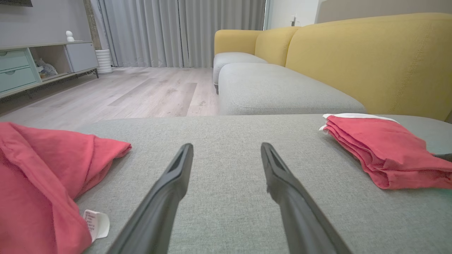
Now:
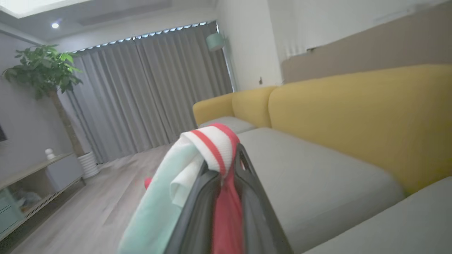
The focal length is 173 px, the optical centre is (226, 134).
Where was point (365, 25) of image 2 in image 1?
out of view
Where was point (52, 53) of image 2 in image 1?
out of view
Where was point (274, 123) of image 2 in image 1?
[287, 62]
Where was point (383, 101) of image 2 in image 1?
[390, 36]
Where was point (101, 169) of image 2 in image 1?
[114, 70]
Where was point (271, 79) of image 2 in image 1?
[304, 21]
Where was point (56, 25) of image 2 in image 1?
out of view
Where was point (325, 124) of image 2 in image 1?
[331, 62]
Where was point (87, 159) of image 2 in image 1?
[103, 55]
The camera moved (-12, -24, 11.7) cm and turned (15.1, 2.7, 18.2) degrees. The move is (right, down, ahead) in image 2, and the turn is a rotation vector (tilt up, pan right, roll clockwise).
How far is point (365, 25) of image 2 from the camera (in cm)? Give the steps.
Same point in image 1: out of view, so can't triangulate
Estimated depth: about 104.4 cm
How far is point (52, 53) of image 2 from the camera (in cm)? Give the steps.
Same point in image 1: out of view, so can't triangulate
Estimated depth: about 217.5 cm
